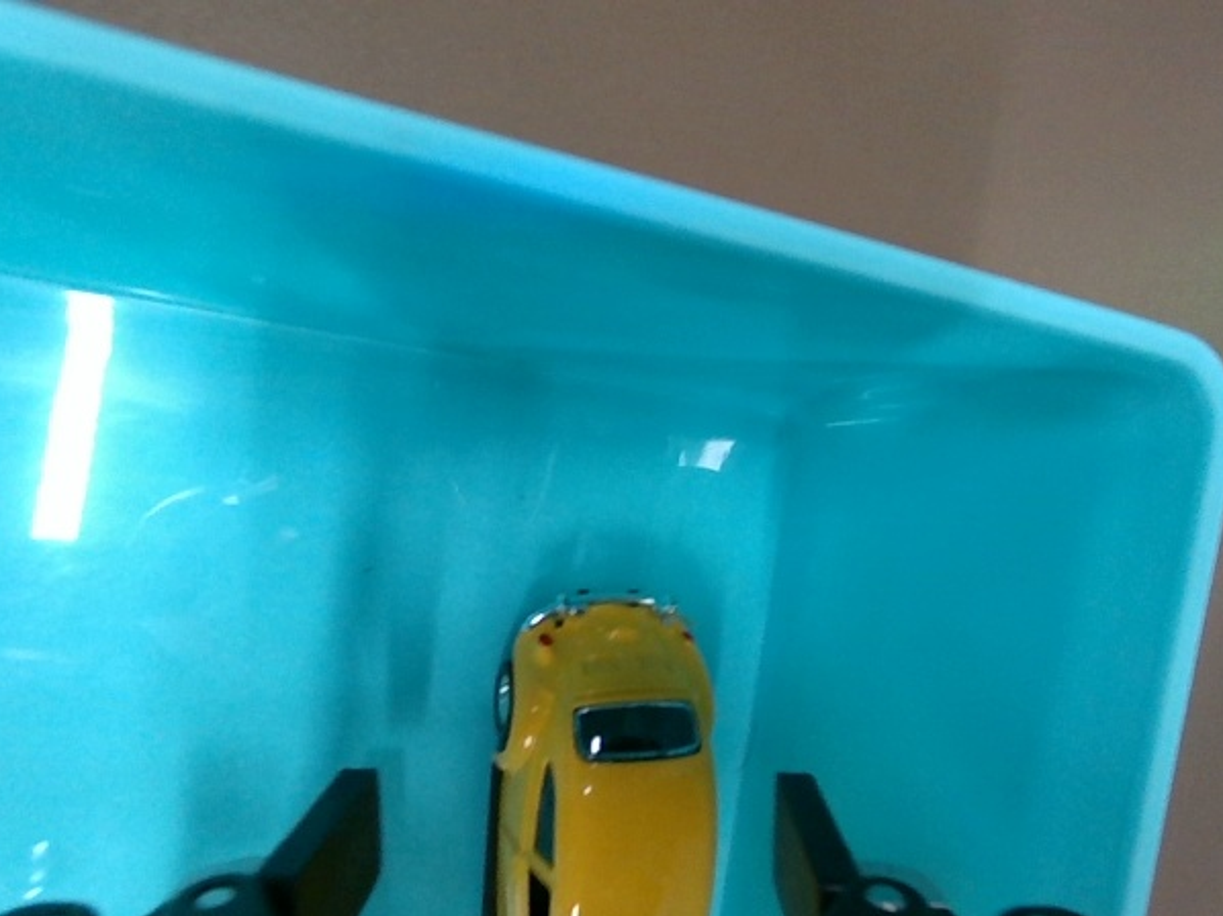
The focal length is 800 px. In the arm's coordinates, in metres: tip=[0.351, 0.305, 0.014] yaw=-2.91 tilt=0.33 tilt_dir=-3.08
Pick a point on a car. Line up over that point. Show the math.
Car: pixel (602, 847)
Where the gripper would land: (578, 799)
Error right in the picture ≈ 0.000 m
Error up in the picture ≈ 0.000 m
Picture right, in the arm's axes = (cos(yaw), sin(yaw)) = (cos(-2.91), sin(-2.91)) = (-0.973, -0.230)
Picture up, in the arm's axes = (-sin(yaw), cos(yaw)) = (0.230, -0.973)
Move = error right × picture right + error up × picture up = 0.000 × (-0.973, -0.230) + 0.000 × (0.230, -0.973) = (0.000, 0.000) m
New position = tip + move = (0.351, 0.305) + (0.000, 0.000) = (0.351, 0.305) m
Length of the move = √(0.000² + 0.000²) = 0.000 m
Lined up before the move (within 0.02 m)? 0.000 < 0.02, so yes
